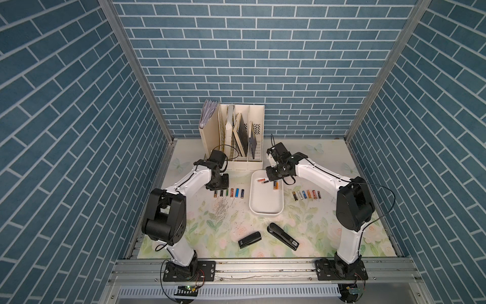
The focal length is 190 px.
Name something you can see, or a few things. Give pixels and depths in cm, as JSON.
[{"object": "dark small notebook", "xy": [253, 143], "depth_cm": 119.8}, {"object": "large black stapler", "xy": [272, 228], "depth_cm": 81.0}, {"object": "small black stapler", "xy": [256, 237], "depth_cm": 80.0}, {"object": "purple paper stack folder", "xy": [210, 106], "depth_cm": 96.7}, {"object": "aluminium front rail", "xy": [122, 271], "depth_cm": 75.9}, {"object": "white ribbed cable duct", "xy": [124, 291], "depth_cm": 71.1}]
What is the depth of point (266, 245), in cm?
82.2
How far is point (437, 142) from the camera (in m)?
0.667
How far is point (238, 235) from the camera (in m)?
0.846
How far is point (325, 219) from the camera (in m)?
0.896
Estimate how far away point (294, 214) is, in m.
0.908
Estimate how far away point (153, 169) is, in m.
1.073
